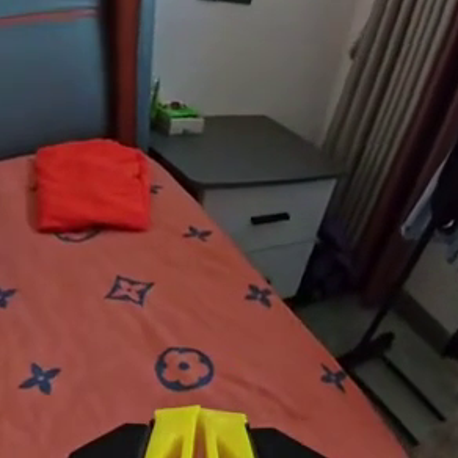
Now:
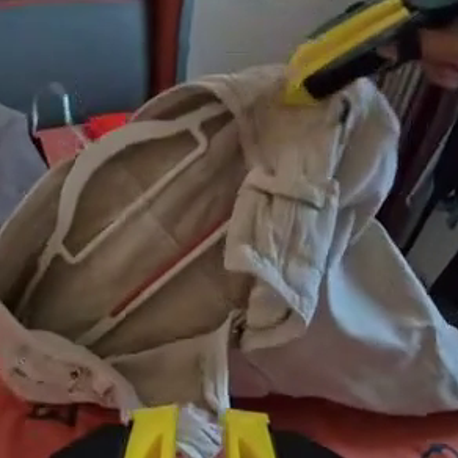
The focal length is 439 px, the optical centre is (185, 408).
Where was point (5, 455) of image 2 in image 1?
out of view
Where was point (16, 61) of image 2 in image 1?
out of view
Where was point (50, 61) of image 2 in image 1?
out of view
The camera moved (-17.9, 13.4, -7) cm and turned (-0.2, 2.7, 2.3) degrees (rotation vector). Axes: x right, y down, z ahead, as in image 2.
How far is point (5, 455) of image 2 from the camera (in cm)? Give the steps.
Match in image 1: out of view, so can't triangulate
Depth ≈ 48.4 cm
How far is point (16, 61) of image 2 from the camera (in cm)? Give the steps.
Match in image 1: out of view, so can't triangulate
Depth ≈ 82.3 cm
